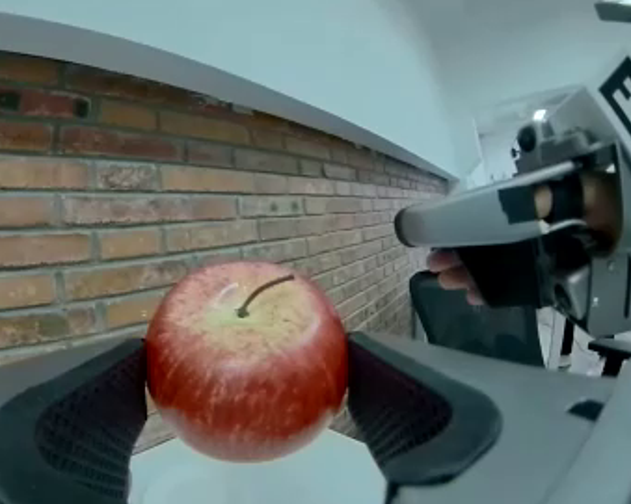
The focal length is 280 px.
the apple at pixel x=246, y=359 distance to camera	7.3 centimeters
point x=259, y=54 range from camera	44.5 centimeters
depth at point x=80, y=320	32.9 centimeters
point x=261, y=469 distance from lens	41.9 centimeters
